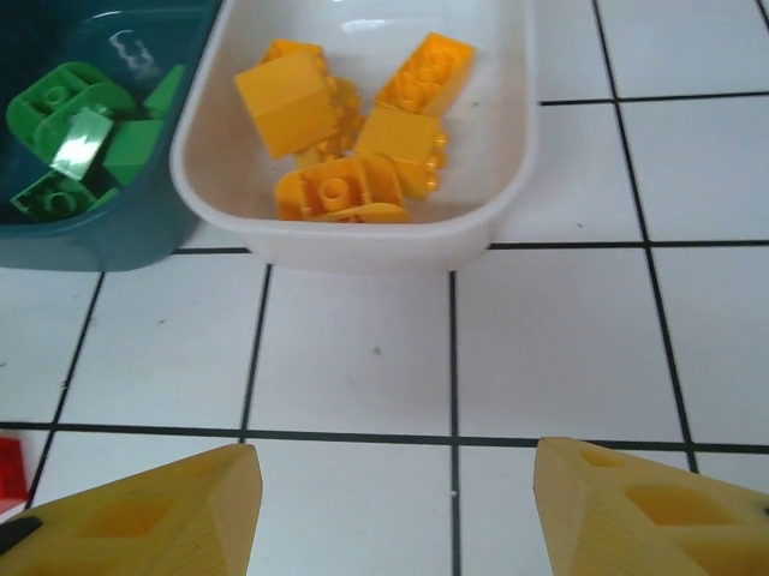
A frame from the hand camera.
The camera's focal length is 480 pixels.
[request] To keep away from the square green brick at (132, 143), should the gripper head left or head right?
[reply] right
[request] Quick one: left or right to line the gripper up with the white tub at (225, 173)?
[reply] left
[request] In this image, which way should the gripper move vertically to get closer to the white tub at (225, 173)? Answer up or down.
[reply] up
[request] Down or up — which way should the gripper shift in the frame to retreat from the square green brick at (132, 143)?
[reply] down
